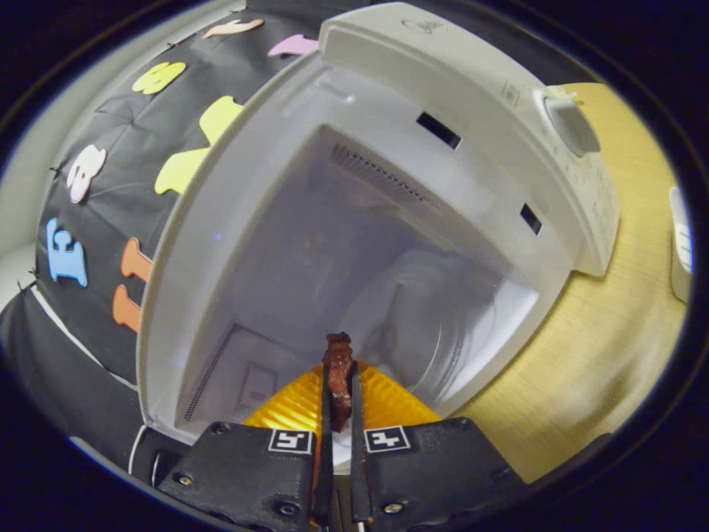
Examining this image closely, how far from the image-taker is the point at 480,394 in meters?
0.19

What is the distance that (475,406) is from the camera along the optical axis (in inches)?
7.13

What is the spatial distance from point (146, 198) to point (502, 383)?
2.781 ft

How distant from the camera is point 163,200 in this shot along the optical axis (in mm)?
453

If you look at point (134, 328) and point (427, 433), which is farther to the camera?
point (134, 328)

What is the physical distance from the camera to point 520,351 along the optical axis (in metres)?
0.18

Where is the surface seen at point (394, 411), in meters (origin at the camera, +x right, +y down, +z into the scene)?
(0.019, 0.069, 0.081)

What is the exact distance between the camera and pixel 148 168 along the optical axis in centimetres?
42.0

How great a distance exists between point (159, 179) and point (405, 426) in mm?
750

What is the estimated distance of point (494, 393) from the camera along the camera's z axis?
177 mm

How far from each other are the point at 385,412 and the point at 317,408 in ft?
0.09

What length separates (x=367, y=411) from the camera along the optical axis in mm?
81

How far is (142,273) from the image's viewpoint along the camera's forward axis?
454mm

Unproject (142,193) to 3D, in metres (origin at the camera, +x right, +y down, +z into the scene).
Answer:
(-0.587, -0.244, 0.432)

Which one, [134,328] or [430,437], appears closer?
[430,437]

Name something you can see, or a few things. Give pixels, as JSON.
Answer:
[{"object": "glass turntable", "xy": [446, 325]}]

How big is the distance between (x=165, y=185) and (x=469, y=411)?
0.81 metres
